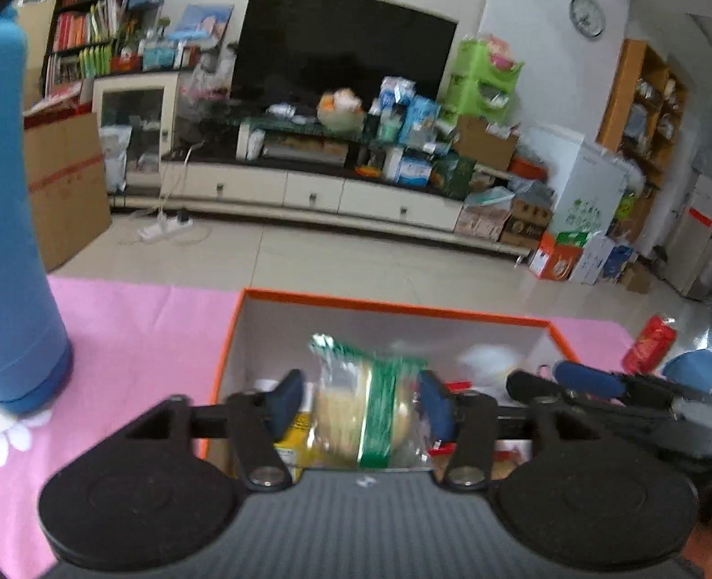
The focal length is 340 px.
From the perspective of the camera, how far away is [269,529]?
0.05m

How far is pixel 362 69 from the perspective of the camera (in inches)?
54.99

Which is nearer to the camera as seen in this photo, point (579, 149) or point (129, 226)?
point (129, 226)

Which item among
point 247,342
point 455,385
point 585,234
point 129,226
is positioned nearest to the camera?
point 247,342

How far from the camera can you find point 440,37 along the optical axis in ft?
4.23

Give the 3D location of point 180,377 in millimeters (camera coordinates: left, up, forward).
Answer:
(167, -82, 284)

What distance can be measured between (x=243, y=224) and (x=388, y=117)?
818 mm

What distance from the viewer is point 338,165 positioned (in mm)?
1430

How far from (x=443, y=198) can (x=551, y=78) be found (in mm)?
1388

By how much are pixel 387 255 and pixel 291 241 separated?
0.43 m

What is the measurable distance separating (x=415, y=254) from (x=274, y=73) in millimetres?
1134

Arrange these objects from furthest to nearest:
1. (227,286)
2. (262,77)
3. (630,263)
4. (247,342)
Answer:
(630,263) > (262,77) > (227,286) > (247,342)

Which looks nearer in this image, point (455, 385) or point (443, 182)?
point (455, 385)

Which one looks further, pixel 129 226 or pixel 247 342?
pixel 129 226

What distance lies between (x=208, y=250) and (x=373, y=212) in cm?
73.5

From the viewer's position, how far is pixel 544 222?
1623 millimetres

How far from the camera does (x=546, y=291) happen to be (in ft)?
5.27

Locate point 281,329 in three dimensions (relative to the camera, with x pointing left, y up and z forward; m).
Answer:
(0.061, -0.032, 0.272)

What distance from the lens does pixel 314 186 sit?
4.581 ft

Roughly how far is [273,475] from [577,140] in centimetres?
198.8

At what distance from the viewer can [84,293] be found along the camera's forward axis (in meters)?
0.33

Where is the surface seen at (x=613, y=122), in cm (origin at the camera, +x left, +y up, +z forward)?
(-193.7, 129.3, 178.2)

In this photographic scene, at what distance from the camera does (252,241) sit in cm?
135.2
